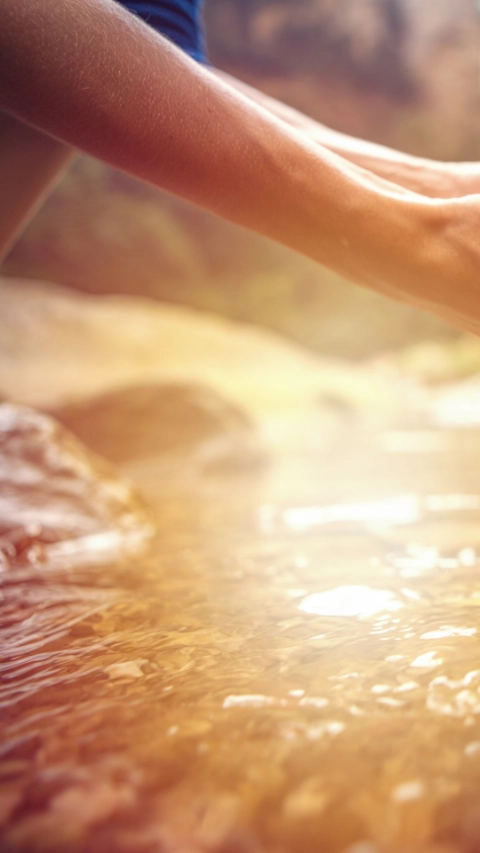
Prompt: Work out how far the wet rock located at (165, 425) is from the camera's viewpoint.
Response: 1.526 m

